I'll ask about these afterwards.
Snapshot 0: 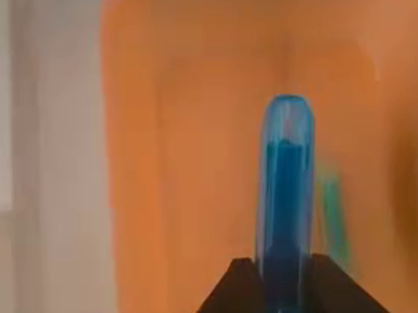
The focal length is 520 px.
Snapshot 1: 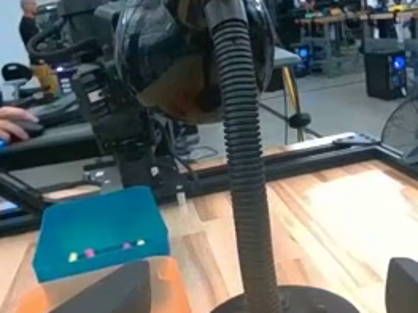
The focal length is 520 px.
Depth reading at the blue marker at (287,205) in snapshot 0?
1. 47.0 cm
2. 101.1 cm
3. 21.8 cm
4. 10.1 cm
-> 4
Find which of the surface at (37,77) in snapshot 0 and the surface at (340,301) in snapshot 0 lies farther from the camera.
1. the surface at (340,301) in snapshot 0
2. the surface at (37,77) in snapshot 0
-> 2
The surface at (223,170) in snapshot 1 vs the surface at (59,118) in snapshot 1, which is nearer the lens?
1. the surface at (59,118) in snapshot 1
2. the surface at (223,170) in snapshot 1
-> 2
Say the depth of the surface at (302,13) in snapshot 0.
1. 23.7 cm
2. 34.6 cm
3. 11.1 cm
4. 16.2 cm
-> 1
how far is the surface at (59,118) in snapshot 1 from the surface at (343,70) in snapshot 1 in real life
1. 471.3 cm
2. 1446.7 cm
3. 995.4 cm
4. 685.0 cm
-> 1
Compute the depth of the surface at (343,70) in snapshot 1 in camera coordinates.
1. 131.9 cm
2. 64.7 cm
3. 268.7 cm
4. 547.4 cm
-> 4
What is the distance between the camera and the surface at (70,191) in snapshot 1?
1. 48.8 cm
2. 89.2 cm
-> 2
